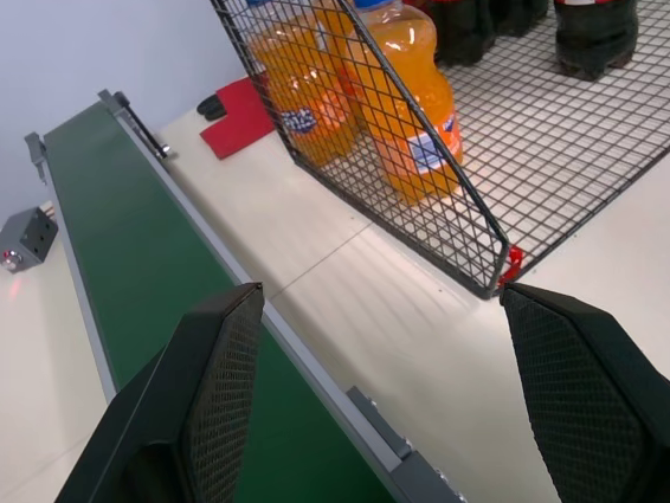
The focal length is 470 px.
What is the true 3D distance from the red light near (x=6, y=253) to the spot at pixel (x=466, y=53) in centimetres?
51.1cm
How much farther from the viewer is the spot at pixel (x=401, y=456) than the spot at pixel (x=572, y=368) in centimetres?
9.5cm
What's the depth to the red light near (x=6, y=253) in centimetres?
48.2cm
